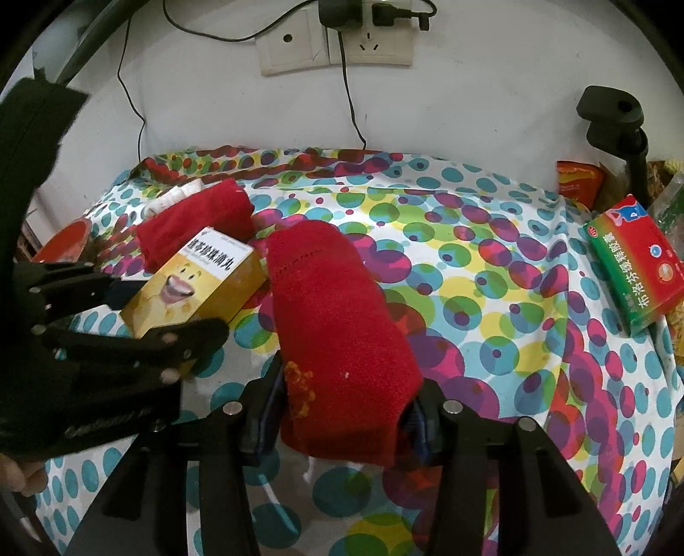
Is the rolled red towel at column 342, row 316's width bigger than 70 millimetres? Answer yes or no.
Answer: No.
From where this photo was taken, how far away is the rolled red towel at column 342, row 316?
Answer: Close to 91 millimetres.
